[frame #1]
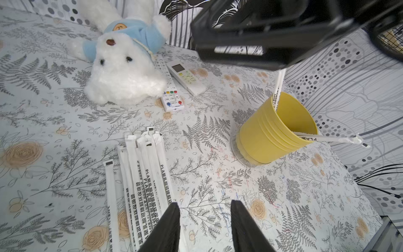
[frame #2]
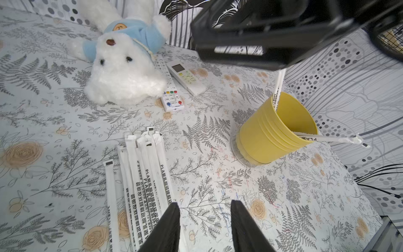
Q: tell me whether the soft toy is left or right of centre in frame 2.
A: Left
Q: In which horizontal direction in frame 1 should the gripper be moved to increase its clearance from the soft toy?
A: Right
